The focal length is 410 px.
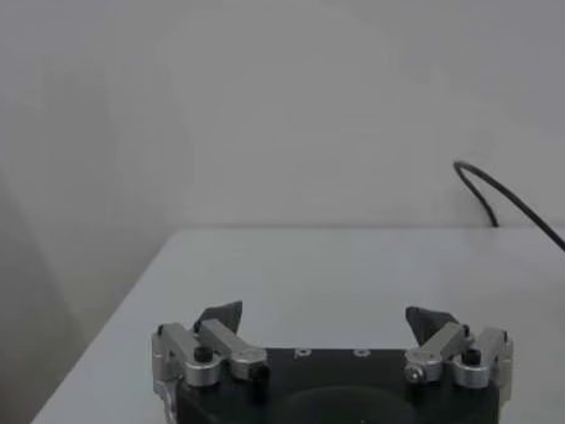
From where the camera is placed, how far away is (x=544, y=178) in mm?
529

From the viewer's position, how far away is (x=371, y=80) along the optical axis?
0.49 m

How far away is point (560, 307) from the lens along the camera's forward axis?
38.8cm

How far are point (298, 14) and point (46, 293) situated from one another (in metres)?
0.56

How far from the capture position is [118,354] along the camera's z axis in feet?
1.18

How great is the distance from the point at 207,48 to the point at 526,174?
445mm

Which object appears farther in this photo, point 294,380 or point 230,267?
point 230,267

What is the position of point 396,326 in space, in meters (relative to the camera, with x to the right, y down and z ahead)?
(0.107, 0.108, 0.375)

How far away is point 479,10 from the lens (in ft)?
1.48

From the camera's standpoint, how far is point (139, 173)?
0.57 metres

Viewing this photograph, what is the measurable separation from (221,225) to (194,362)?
44.1 centimetres

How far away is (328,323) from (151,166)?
328 mm

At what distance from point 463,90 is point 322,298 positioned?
30.9 centimetres

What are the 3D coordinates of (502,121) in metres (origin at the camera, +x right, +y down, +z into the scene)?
(0.281, -0.115, 0.502)

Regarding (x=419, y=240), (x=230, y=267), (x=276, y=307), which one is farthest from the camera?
(x=419, y=240)

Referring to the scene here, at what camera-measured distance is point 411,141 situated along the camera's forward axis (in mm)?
523

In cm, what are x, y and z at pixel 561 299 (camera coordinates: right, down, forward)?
(28.8, 9.1, 40.1)

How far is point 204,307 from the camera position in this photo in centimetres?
41.8

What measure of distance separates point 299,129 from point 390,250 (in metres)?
0.19

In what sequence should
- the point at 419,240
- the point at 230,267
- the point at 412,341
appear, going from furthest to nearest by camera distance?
1. the point at 419,240
2. the point at 230,267
3. the point at 412,341

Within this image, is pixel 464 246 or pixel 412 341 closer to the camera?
pixel 412 341

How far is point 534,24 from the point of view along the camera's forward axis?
17.81 inches

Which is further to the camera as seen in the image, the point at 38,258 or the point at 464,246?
the point at 38,258
